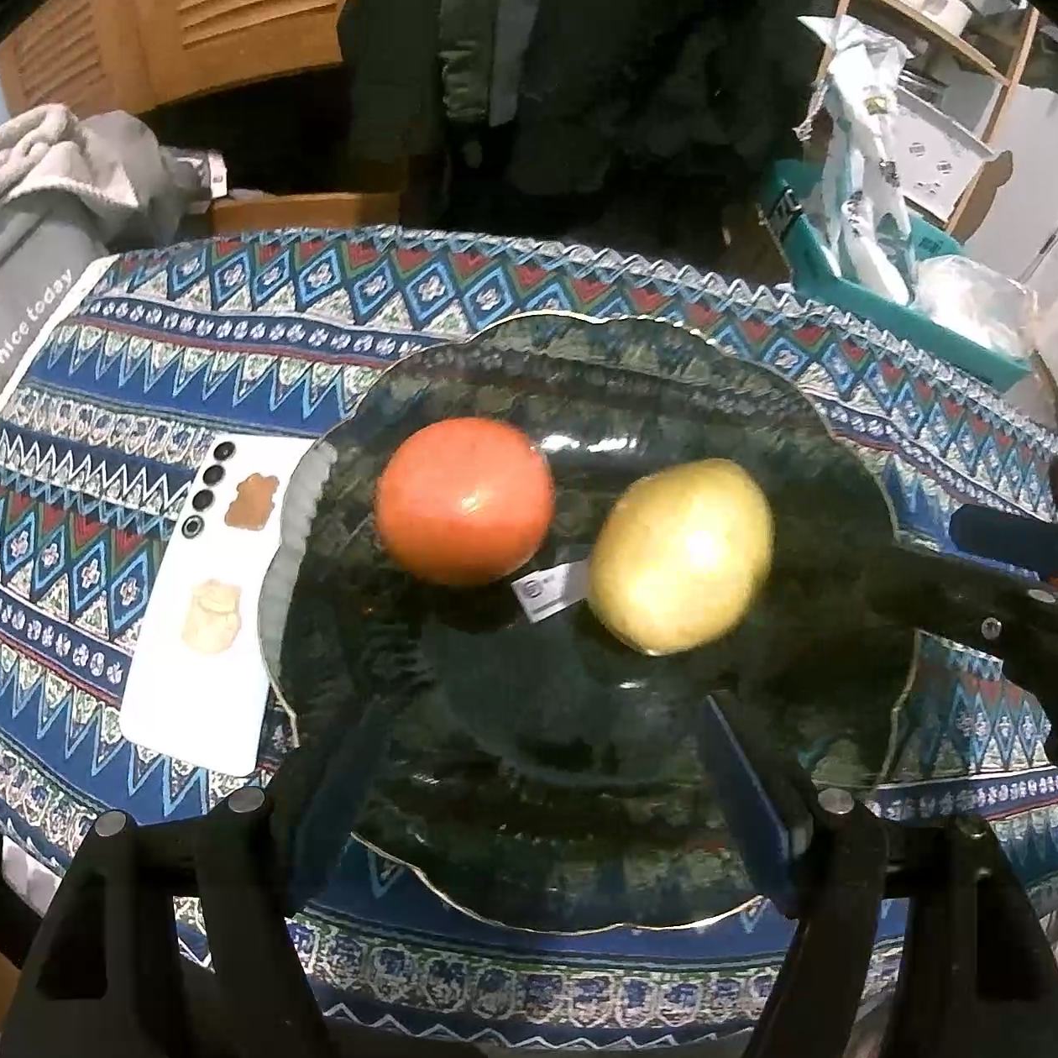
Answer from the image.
A gripper closing on the yellow pear near (x=679, y=559) needs an opening of about 5.8 centimeters.
The range from the camera to the teal bin is 41.7 centimeters.
